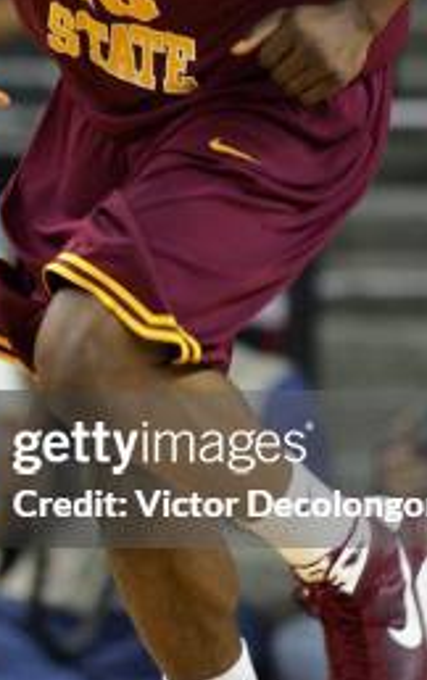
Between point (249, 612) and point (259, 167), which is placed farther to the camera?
point (249, 612)

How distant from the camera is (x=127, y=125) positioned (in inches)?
437

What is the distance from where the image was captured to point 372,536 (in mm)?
11308

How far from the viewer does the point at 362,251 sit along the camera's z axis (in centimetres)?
2163

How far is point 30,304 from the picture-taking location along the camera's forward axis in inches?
438

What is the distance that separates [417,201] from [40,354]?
11260 mm

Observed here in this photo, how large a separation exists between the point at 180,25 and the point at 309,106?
242 mm

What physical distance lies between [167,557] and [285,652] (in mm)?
6303

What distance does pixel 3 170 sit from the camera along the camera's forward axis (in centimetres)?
1831

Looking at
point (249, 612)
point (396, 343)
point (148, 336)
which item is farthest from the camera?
point (396, 343)

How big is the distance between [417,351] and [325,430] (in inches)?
108

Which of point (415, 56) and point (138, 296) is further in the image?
point (415, 56)

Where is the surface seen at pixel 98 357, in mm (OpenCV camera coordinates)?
(-170, 25, 10299)

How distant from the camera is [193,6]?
35.8 feet

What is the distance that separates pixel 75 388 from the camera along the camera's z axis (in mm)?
10357

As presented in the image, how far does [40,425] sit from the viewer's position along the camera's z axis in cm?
1649

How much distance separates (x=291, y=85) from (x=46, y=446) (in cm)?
431

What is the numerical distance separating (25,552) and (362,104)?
255 inches

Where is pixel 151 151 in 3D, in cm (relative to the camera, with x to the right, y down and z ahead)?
(-10, -30, 1094)

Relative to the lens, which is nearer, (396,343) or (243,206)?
(243,206)

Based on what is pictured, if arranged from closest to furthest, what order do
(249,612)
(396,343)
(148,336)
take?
(148,336), (249,612), (396,343)

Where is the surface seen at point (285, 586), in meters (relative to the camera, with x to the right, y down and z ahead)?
(0.18, 0.62, 17.54)

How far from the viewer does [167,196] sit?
10593mm
